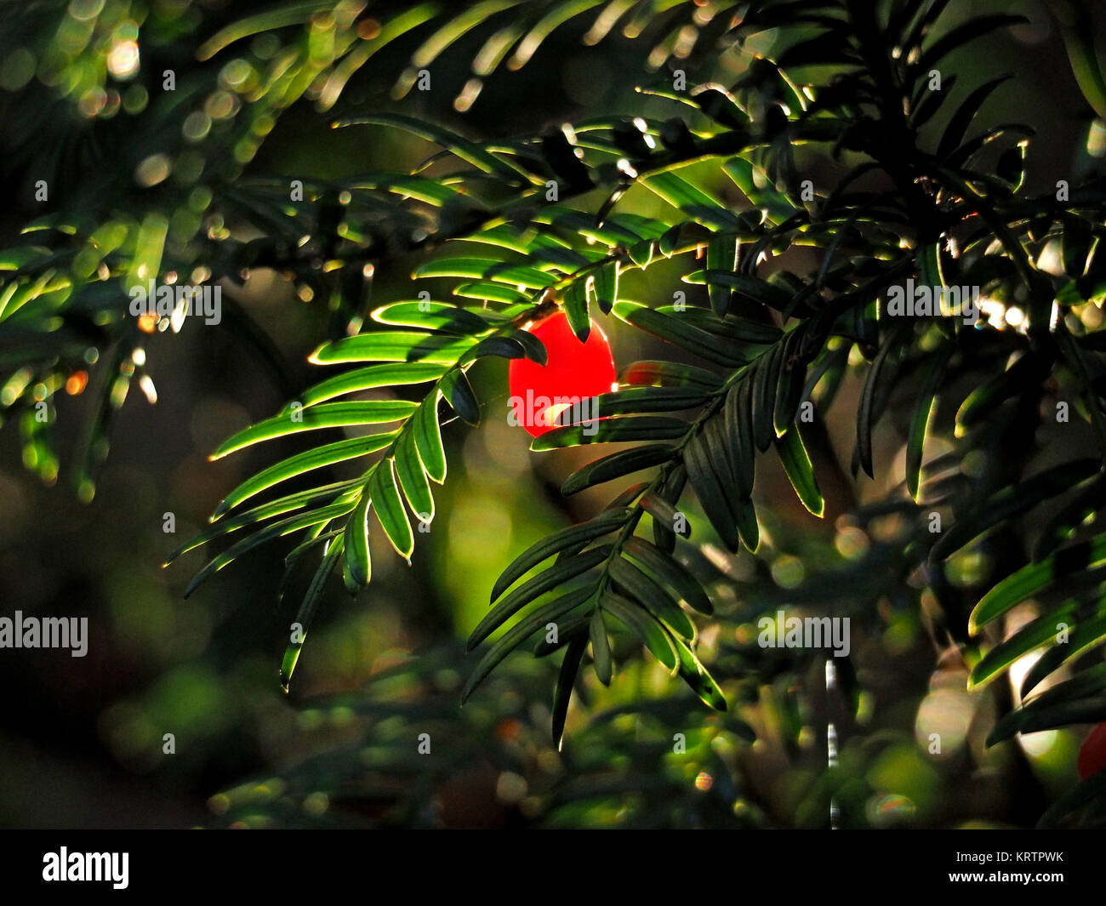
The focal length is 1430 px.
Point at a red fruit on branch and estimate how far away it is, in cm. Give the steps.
Location: (560, 375)
Endpoints: (513, 424), (601, 331)
Apparent size = √((601 - 513)² + (424 - 331)²) = 128 px
Actual size ≈ 1.0 cm
Depth = focal length · actual size / apparent size = 1430 · 1.0 / 128 = 11.2 cm
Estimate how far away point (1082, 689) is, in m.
0.08
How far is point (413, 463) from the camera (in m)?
0.10
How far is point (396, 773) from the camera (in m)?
0.14
